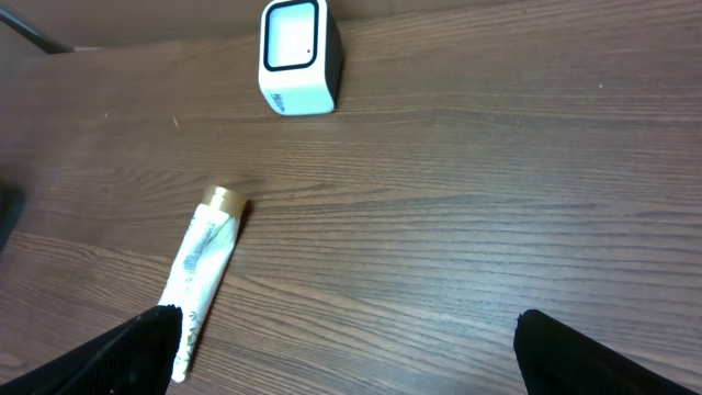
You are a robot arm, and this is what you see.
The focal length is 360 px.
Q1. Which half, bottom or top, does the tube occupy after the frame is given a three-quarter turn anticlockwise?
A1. top

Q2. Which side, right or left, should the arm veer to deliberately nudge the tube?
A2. left

